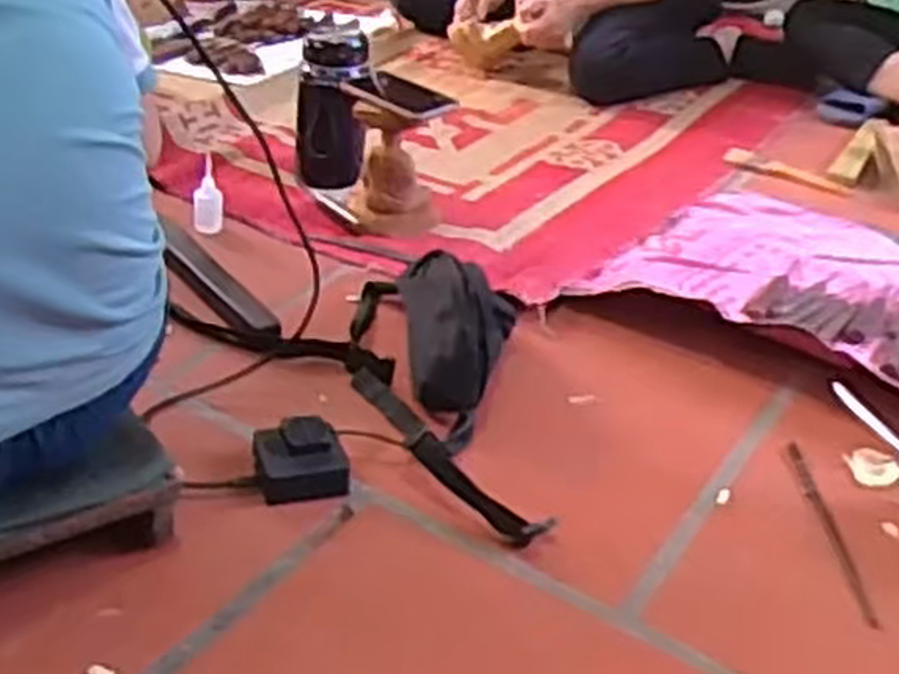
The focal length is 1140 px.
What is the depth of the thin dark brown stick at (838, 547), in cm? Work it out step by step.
Edges: (787, 442), (879, 629)
Actual size: about 18.2 cm
Size in the image = sqrt((879 - 787)^2 + (629 - 442)^2) = 208 px
Depth = focal length * actual size / size in the image = 1140 * 18.2 / 208 = 99.8 cm
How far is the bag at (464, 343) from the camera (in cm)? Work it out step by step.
Edges: (450, 253), (450, 415)
Actual size: about 16.5 cm
Size in the image = 415 - 253 = 162 px
Depth = focal length * actual size / size in the image = 1140 * 16.5 / 162 = 116.1 cm
